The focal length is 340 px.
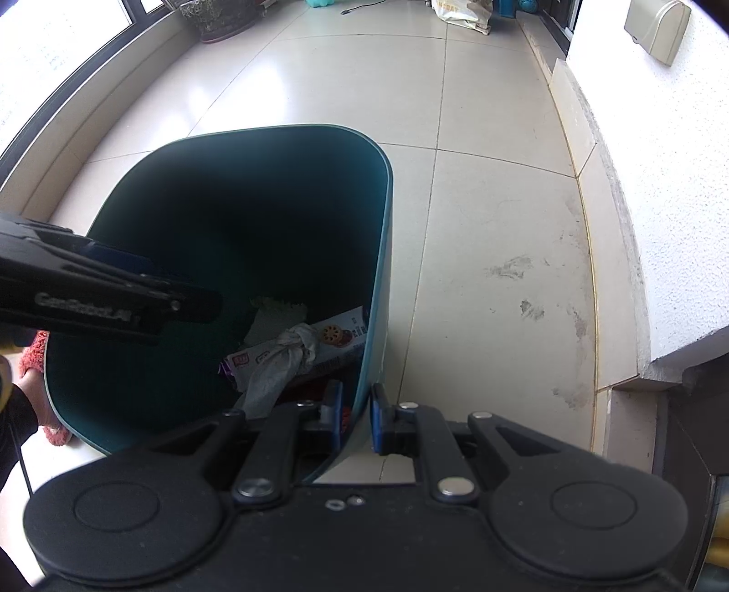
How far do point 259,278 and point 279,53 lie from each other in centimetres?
86.5

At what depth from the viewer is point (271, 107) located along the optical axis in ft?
2.200

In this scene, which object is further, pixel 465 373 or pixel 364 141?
pixel 465 373

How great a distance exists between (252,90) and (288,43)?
1.028ft

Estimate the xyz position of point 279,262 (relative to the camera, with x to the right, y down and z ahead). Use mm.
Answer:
(-78, -45, 339)

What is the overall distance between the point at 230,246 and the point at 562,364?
430mm

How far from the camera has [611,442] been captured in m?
0.311

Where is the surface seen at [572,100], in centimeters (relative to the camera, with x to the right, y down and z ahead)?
(45.1, -43.0, 50.0)

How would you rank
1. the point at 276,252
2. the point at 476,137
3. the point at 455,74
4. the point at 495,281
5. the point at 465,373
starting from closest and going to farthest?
the point at 276,252, the point at 465,373, the point at 495,281, the point at 476,137, the point at 455,74

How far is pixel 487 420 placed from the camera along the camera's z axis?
0.288ft

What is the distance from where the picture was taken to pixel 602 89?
39.3 cm

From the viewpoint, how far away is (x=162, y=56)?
0.885m

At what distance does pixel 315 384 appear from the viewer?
1.235 ft

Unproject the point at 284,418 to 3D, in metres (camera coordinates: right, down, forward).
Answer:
(-0.020, 0.031, 0.088)

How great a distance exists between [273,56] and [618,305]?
1070 mm

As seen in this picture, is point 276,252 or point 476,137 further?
point 476,137

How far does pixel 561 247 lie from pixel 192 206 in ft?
1.648

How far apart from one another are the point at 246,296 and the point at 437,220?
298mm

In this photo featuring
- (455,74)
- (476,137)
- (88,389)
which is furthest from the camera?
(455,74)

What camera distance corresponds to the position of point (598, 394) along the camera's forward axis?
0.366 meters

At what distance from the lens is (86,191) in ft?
2.198

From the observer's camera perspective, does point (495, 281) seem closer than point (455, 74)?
Yes

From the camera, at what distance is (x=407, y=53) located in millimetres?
728
